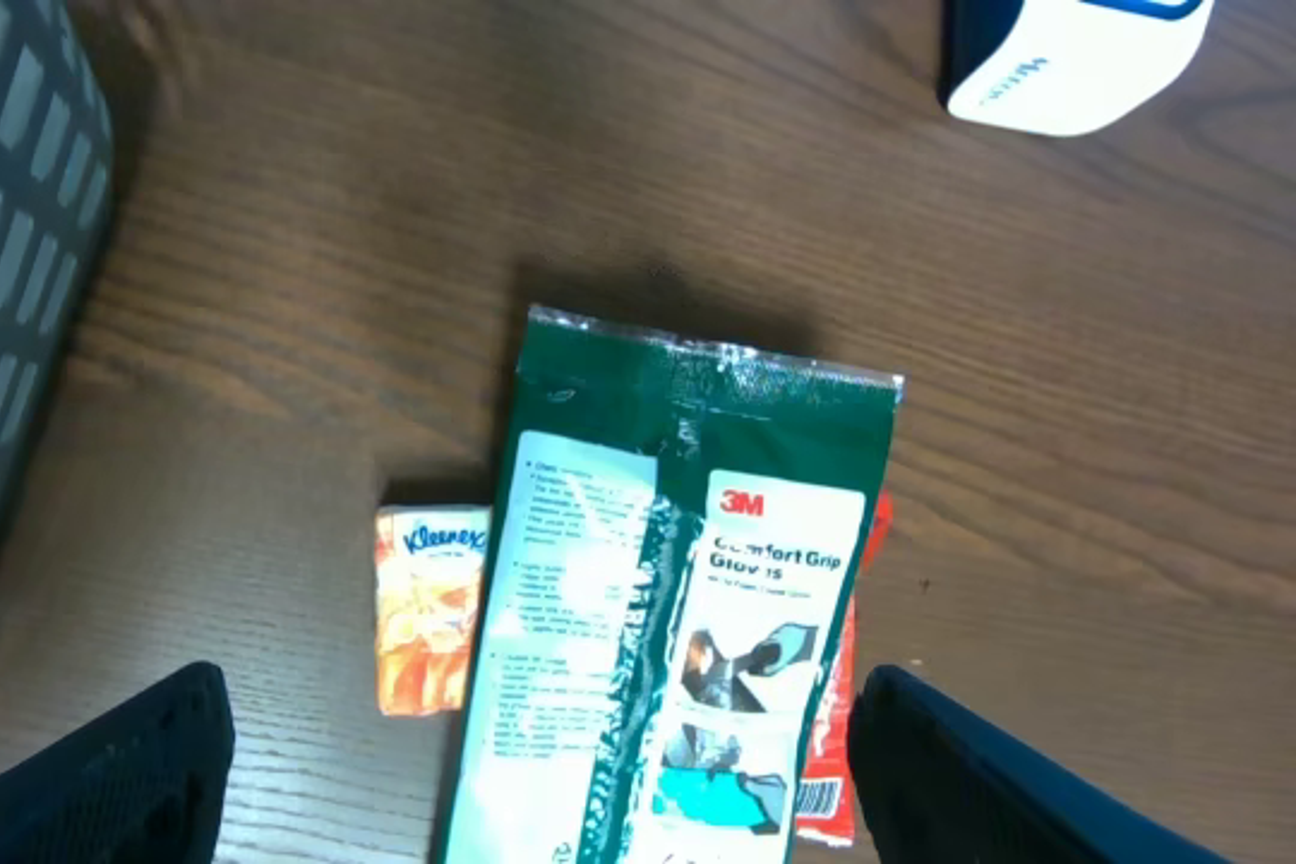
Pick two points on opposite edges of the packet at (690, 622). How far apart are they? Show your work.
Physical size ≈ 13.2 cm
Endpoints: (490, 583), (834, 650)
Size in the image = sqrt((834 - 490)^2 + (650 - 583)^2) = 350 px
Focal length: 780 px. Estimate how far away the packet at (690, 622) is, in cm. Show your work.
Depth = focal length * physical size / size in the image = 780 * 13.2 / 350 = 29.4 cm
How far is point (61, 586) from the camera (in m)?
0.284
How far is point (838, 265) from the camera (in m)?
0.357
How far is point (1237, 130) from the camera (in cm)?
41.1
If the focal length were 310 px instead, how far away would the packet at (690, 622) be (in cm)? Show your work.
Depth = focal length * physical size / size in the image = 310 * 13.2 / 350 = 11.7 cm
